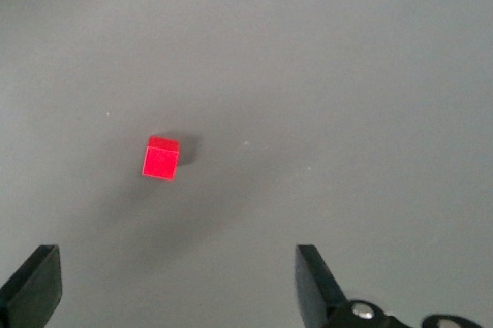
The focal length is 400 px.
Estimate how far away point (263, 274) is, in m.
0.52
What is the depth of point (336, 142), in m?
0.48
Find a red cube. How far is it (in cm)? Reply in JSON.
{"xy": [162, 154], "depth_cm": 43.9}
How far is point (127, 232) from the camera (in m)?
0.50
